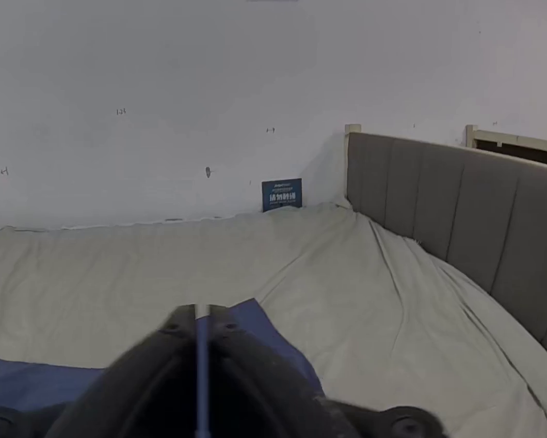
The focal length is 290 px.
**Question:** Distance of the surface at x=22, y=403 from the lens? Tell me briefly.
**Answer:** Estimated at 11.0 inches.

**Question:** How far from the camera would you say the surface at x=113, y=25 is? Tell me briefly.
**Answer:** Its depth is about 34.2 inches.

**Question:** Who's farther from the camera here, the surface at x=343, y=100 or the surface at x=149, y=114? Tell me briefly.
**Answer:** The surface at x=343, y=100.

**Question:** What distance is there between the surface at x=22, y=403 and the surface at x=149, y=114? Tell me briefly.
**Answer:** My estimate is 41.4 inches.

**Question:** how far away is the surface at x=414, y=152 from the surface at x=343, y=100
Tell me briefly.
**Answer:** Close to 22.2 inches.

**Question:** How far would I have to move to get from the surface at x=59, y=362 to the surface at x=113, y=25 in a straight line? Tell me briefly.
**Answer:** Best guess: 46.7 inches.

